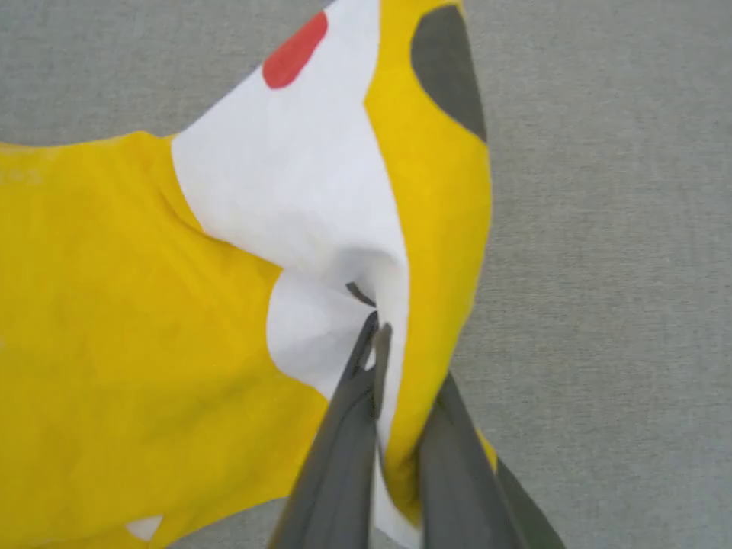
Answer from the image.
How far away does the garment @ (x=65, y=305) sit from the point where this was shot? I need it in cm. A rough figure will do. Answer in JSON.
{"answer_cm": 16}

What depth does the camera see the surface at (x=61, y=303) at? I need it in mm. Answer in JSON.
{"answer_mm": 158}

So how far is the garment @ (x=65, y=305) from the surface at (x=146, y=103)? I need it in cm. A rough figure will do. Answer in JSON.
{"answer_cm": 10}

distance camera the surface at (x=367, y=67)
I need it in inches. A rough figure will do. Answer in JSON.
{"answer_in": 3}

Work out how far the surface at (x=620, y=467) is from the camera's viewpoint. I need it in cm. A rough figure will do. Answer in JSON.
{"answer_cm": 16}

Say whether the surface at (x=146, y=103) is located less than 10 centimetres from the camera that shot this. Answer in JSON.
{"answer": false}

